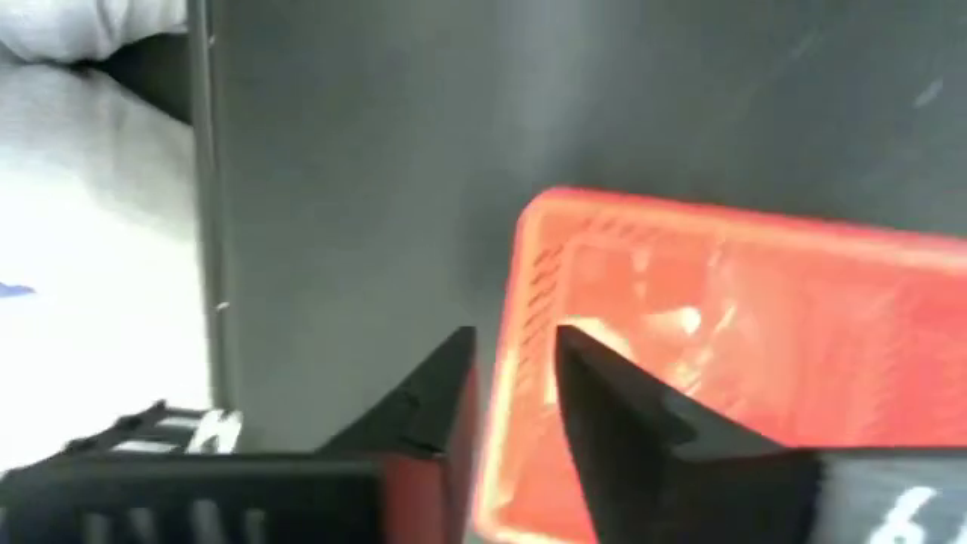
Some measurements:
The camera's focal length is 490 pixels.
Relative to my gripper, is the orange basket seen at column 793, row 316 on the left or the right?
right
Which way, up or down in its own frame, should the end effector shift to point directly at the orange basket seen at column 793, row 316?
Shift down.
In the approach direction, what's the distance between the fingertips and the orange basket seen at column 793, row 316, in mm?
That'd be 75 mm.
